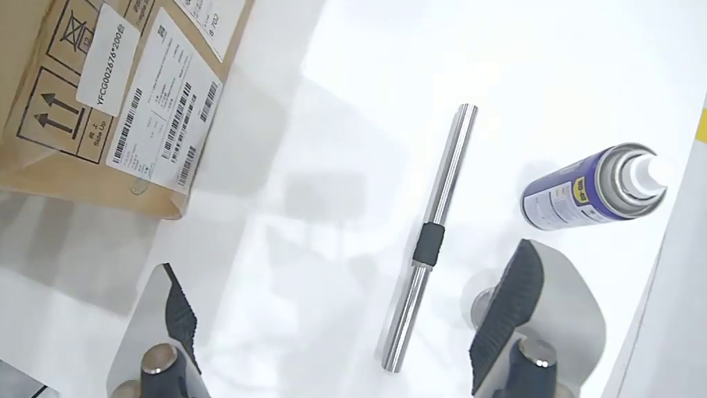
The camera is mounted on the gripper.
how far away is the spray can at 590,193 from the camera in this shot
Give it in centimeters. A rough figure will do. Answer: Its depth is about 19 centimeters.
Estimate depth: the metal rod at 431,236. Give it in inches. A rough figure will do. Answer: Depth: 10 inches.
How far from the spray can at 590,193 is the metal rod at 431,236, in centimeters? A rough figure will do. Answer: 11 centimeters or so.
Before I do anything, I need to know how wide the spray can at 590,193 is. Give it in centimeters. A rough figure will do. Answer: I'd say 4 centimeters.
